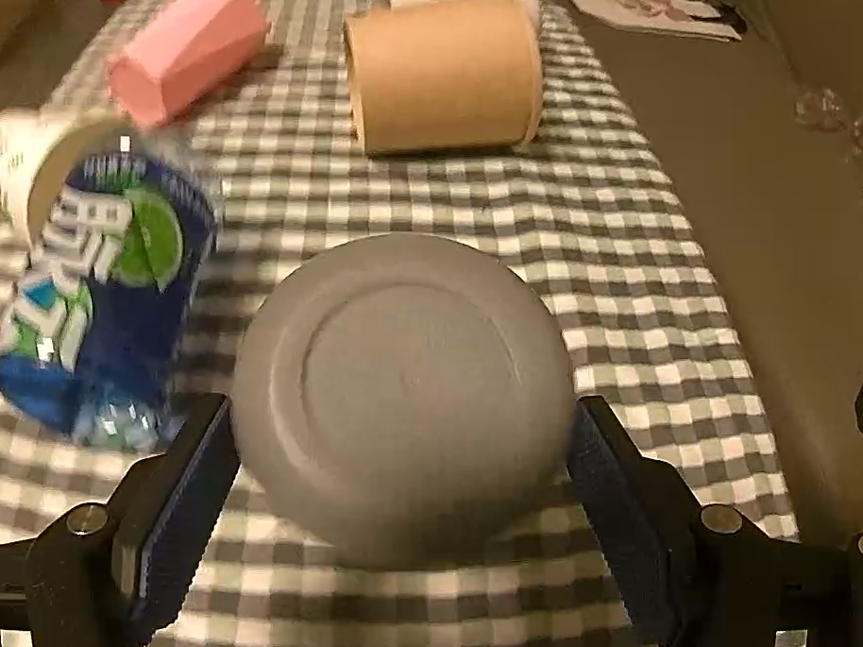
Input: distance from camera to the brown paper tub (inches)?
Output: 10.4 inches
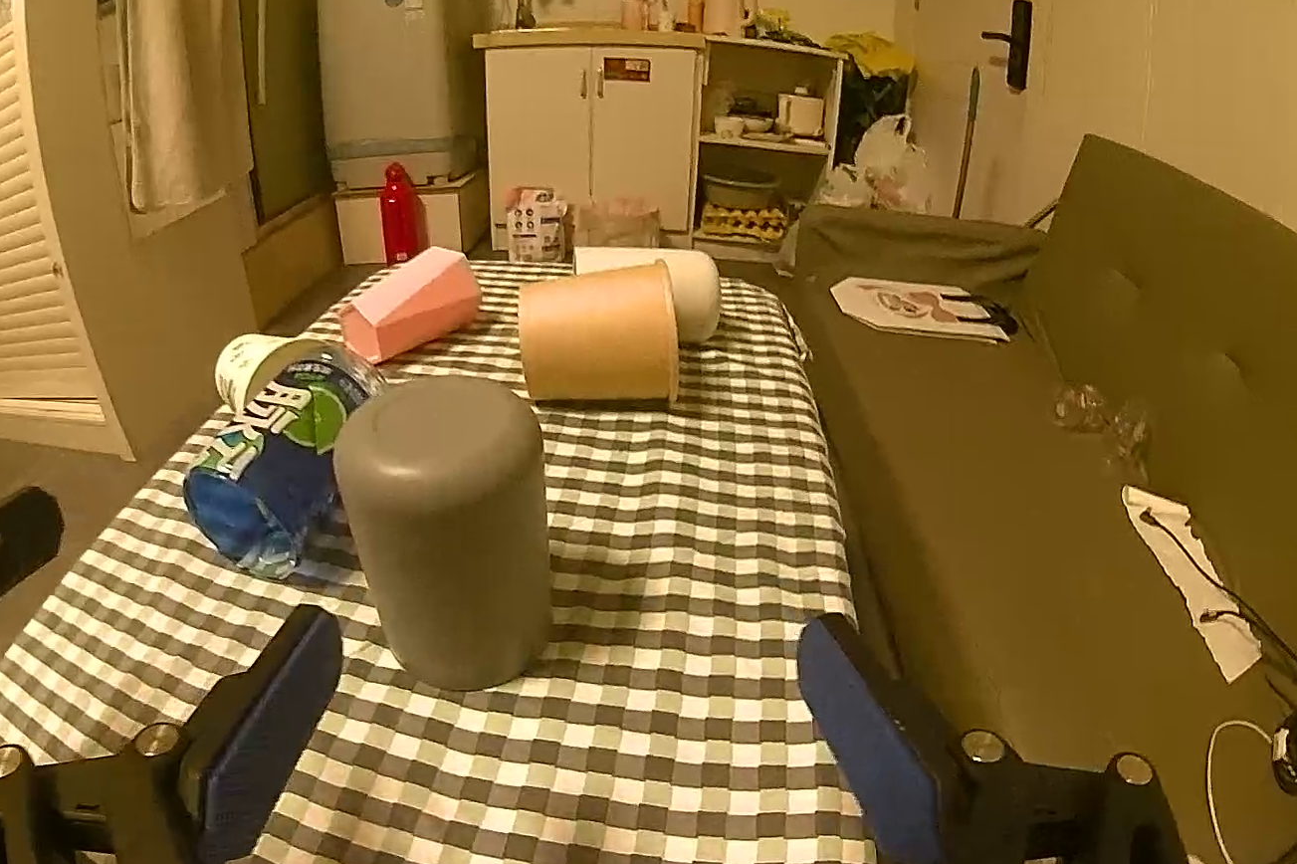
Input: distance from camera to the plain grey tapered plastic cup at (442, 460) (inches)?
Output: 6.8 inches
